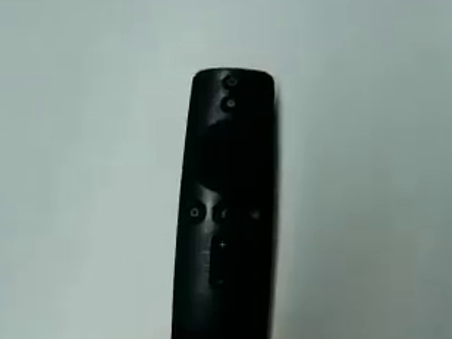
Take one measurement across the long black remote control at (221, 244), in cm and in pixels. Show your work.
Actual span ≈ 3.5 cm
Edges: (176, 241), (273, 248)
Span in the image = sqrt((273 - 176)^2 + (248 - 241)^2) = 97 px
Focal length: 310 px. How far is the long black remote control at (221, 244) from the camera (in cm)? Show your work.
Depth = focal length * actual span / span in the image = 310 * 3.5 / 97 = 11.2 cm
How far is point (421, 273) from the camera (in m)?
0.123
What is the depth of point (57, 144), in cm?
14.1
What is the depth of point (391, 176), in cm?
13.0
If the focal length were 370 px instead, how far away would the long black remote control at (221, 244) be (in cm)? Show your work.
Depth = focal length * actual span / span in the image = 370 * 3.5 / 97 = 13.4 cm
